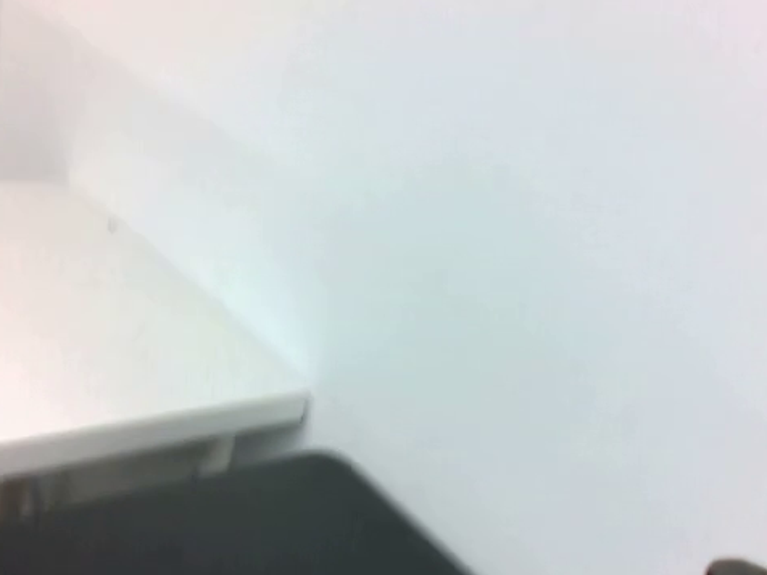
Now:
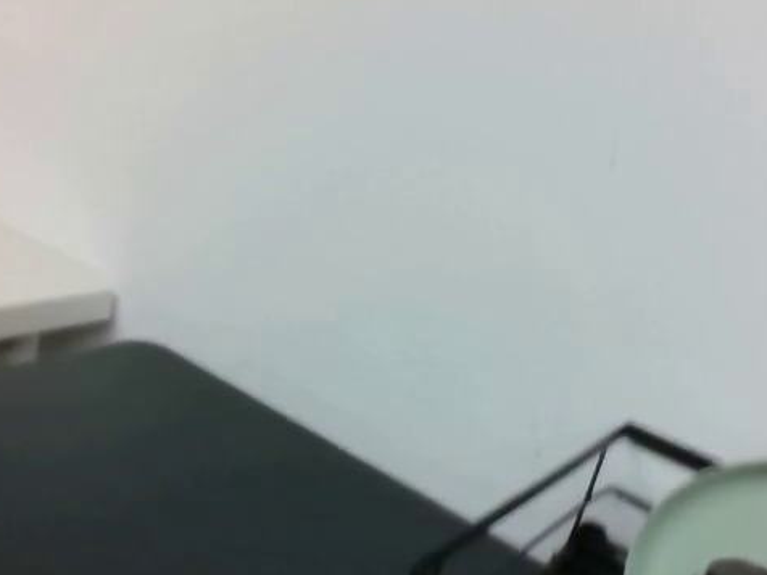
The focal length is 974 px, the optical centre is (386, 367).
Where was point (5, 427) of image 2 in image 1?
[193, 552]
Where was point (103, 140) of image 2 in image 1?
[316, 252]
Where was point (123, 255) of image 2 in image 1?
[322, 359]
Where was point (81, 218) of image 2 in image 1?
[289, 318]
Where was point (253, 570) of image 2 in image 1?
out of view
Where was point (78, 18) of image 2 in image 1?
[306, 137]
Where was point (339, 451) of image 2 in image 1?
out of view
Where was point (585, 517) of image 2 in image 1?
out of view
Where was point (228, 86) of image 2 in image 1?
[436, 222]
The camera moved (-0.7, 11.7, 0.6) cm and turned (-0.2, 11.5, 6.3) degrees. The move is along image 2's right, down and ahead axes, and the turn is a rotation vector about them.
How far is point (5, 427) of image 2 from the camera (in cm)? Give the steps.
In image 1: (193, 552)
Lens distortion: small
Without the rotation = (193, 552) rotated by (0.2, -11.5, -6.3) degrees = (2, 592)
Shift in y = 592 − 427 = 165 px
Pixels from centre = 592 − 367 = 225 px
Depth = (focal length × move down − pixels from centre × move ahead) ÷ shift = (974 × 11.7 − 225 × 0.6) ÷ 165 = (11395.8 − 135) ÷ 165 = 11260.8 ÷ 165 = 68.2 cm
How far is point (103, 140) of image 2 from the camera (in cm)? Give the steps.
In image 1: (316, 252)
Lens distortion: small
Without the rotation = (316, 252) rotated by (0.2, -11.5, -6.3) degrees = (101, 264)
Shift in y = 264 − 140 = 124 px
Pixels from centre = 264 − 367 = -103 px
Depth = (focal length × move down − pixels from centre × move ahead) ÷ shift = (974 × 11.7 − (-103) × 0.6) ÷ 124 = (11395.8 − (-61.8)) ÷ 124 = 11457.6 ÷ 124 = 92.4 cm
